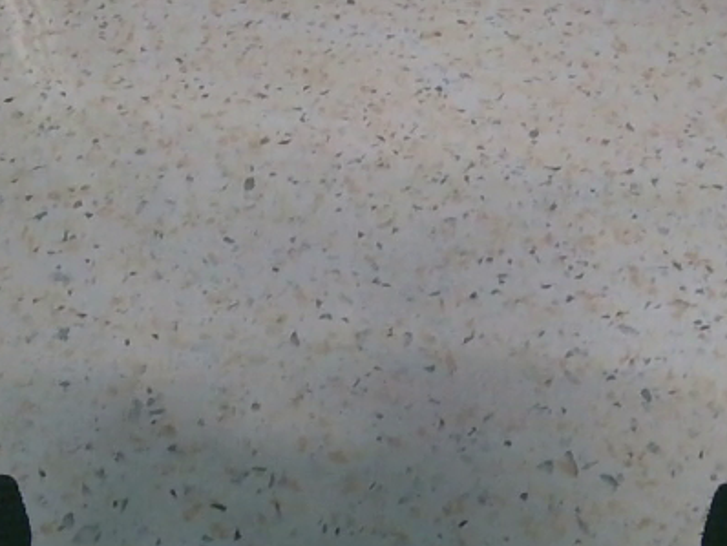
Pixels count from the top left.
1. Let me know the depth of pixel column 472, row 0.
About 28.3 cm from the camera.
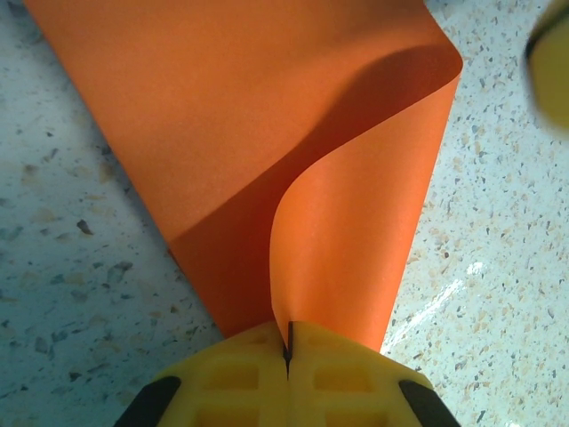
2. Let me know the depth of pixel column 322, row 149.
About 9.5 cm from the camera.
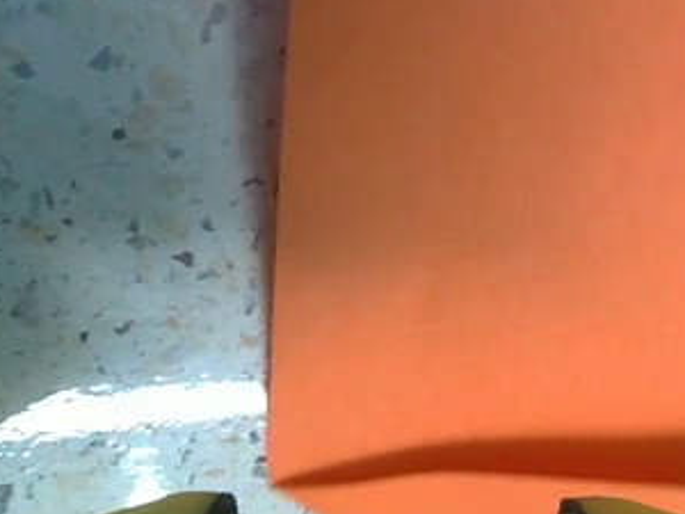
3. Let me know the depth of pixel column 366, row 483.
About 14.0 cm from the camera.
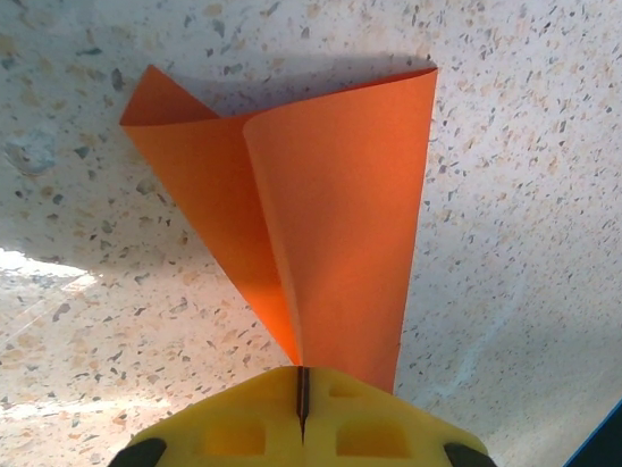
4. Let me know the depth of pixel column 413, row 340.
About 18.7 cm from the camera.
